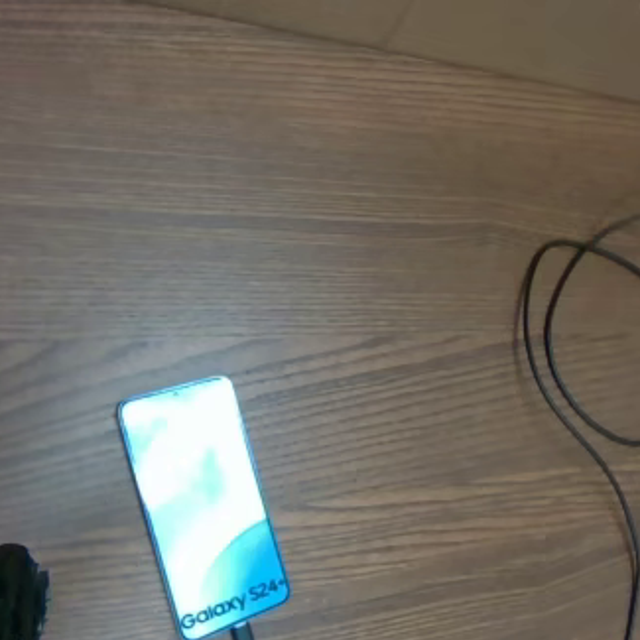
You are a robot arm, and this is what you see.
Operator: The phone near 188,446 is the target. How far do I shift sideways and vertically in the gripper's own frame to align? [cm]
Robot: Left by 11.1 centimetres; down by 16.5 centimetres.
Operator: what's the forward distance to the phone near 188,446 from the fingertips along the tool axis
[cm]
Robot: 27.8 centimetres.
